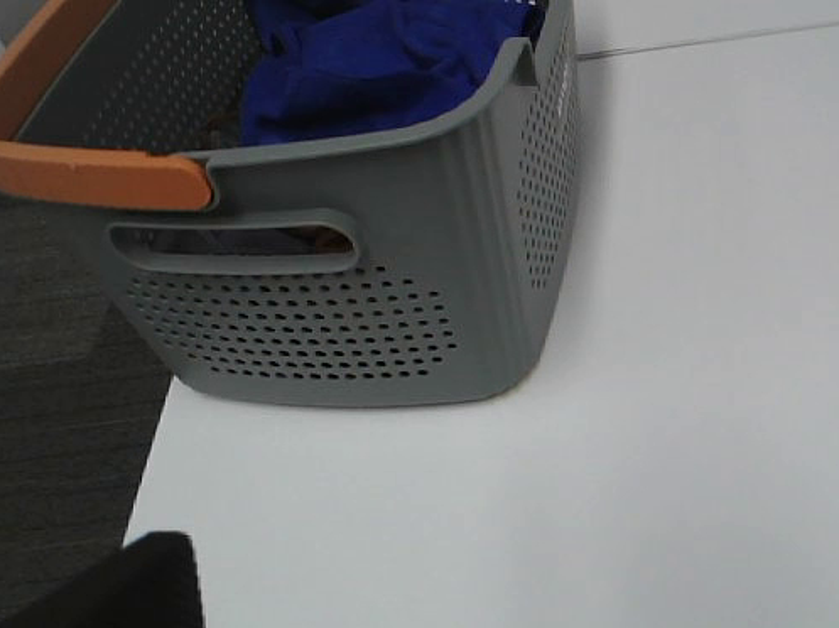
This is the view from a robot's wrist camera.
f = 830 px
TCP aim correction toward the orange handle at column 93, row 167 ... left: 17.7cm; up: 2.6cm
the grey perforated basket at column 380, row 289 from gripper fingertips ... 29.8cm
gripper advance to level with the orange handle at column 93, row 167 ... 25.8cm
